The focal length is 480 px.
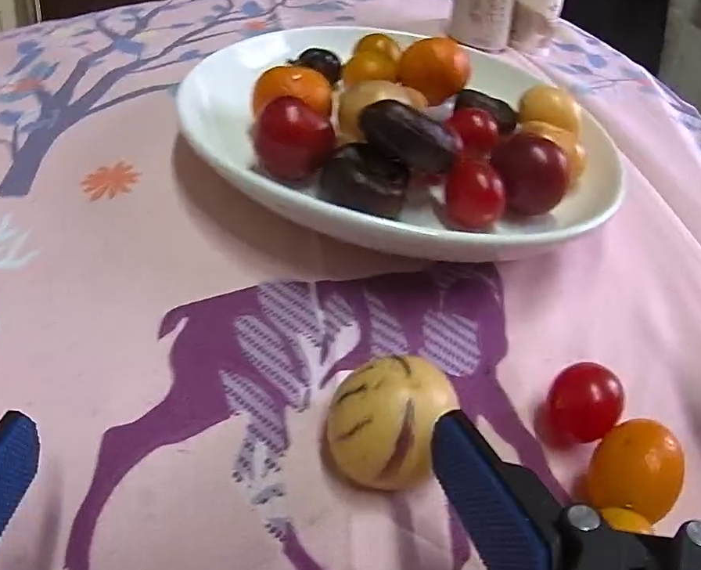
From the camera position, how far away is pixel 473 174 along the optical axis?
204mm

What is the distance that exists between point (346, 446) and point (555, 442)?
0.082 m

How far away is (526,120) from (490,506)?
0.245 m

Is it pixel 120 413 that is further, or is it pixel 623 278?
pixel 623 278

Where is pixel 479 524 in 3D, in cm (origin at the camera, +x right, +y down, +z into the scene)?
(3.0, 4.9, 9.0)

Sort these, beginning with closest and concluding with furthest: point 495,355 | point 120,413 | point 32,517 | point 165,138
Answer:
point 32,517 → point 120,413 → point 495,355 → point 165,138

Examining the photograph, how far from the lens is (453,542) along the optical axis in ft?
0.429

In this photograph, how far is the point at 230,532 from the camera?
124 mm

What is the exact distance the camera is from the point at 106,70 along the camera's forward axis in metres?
0.331

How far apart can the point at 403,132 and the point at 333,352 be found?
9.3 centimetres

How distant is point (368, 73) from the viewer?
0.278 m

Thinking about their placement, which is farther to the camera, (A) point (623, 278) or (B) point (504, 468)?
(A) point (623, 278)

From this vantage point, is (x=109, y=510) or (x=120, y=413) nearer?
(x=109, y=510)

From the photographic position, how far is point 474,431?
4.10 inches

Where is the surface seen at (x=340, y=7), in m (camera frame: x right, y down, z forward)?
(0.005, -0.315, 0.488)

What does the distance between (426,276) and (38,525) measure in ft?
0.574

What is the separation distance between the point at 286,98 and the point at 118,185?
0.332ft

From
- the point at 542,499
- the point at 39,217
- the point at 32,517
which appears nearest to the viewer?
the point at 542,499

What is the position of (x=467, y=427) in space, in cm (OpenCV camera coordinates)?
(2.8, 3.2, 10.6)

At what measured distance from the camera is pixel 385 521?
0.134 m

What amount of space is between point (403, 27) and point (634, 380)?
0.423 meters

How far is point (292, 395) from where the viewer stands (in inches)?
6.32

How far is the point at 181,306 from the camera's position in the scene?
18.0cm
